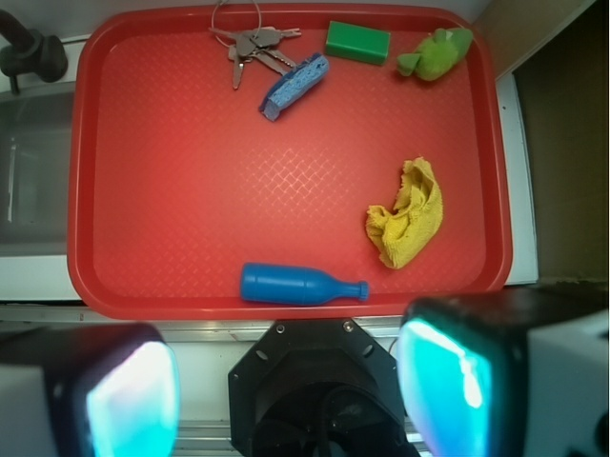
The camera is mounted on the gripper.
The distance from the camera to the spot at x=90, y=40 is 308 mm.
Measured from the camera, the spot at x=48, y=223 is 317 mm away.
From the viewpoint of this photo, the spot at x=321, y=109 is 324 mm away.
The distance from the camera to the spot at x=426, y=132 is 325 mm.
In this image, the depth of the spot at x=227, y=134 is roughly 320 mm.
